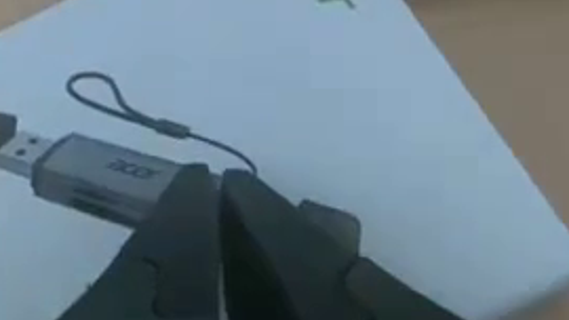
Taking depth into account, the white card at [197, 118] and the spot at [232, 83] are 9 mm apart.
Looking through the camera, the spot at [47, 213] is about 115 mm away.
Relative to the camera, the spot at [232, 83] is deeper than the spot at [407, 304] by 54 mm.
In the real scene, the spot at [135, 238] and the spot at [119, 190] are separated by 37 mm, point to point.
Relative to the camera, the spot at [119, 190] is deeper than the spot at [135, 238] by 35 mm.
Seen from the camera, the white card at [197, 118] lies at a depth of 120 mm.
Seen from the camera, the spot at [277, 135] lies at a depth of 119 mm.
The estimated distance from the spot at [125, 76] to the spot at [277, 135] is 30 mm.
